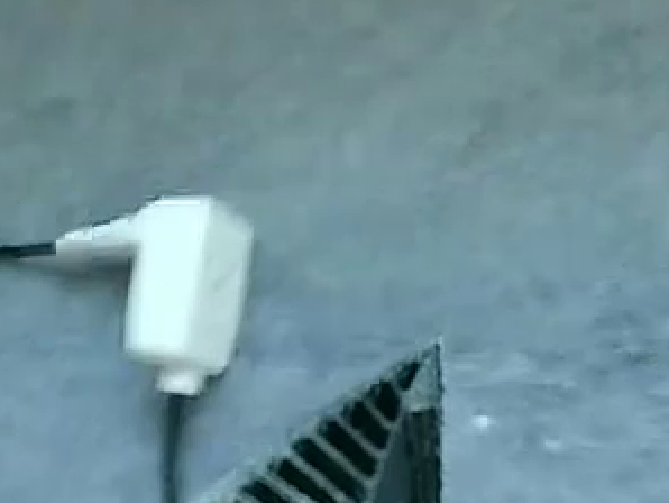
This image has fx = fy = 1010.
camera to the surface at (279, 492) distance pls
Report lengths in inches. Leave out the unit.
4.2

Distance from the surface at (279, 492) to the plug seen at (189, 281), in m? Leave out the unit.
0.198

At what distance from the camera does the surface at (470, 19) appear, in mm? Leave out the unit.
336

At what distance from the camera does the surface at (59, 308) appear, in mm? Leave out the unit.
343

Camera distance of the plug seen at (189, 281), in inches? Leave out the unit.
11.8

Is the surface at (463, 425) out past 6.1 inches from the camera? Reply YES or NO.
YES

